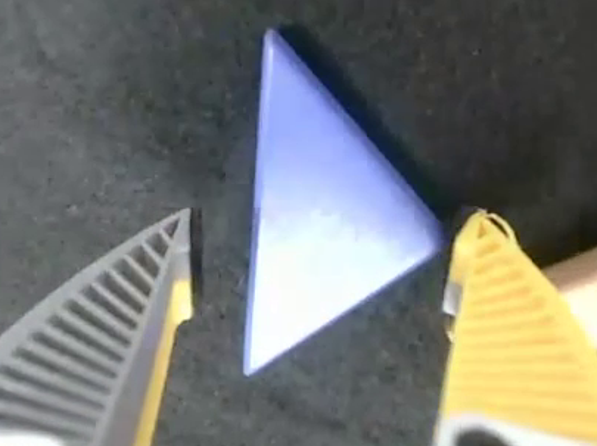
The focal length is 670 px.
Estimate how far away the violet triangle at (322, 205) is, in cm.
11.5
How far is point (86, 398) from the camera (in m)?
0.08
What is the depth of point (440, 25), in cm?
10.6
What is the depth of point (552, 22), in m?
0.10
